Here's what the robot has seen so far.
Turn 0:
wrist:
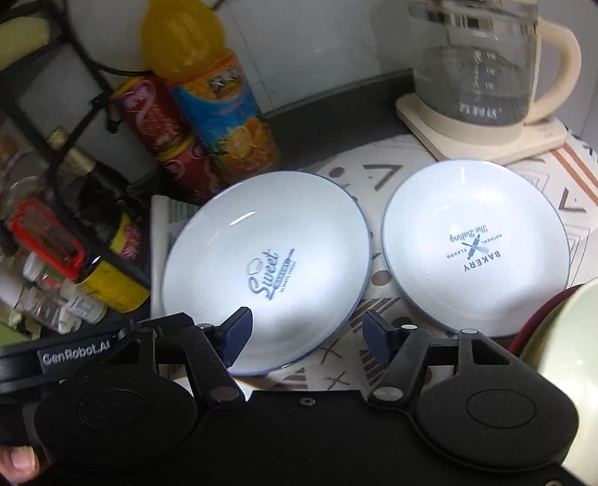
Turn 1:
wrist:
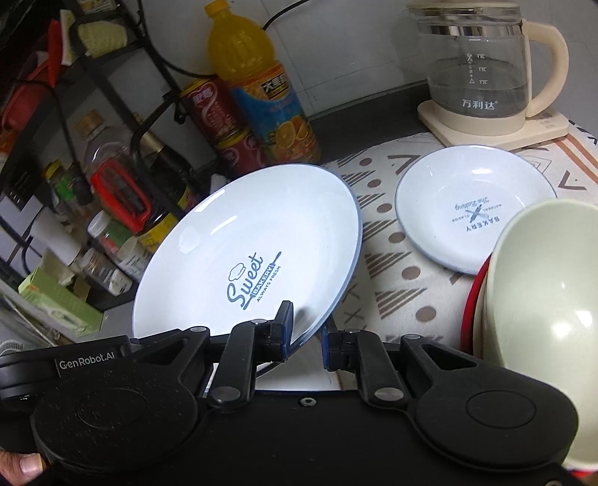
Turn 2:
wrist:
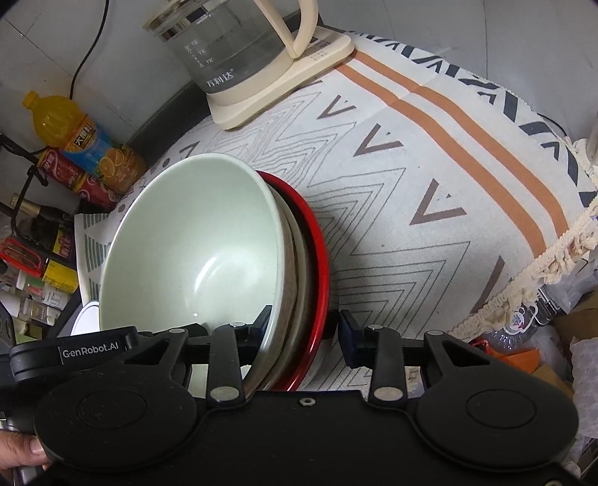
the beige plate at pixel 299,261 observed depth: 116 mm
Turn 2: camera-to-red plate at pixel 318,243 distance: 125 mm
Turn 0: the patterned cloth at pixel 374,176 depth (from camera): 286 mm
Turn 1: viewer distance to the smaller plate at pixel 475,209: 248 mm
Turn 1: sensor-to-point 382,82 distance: 386 mm
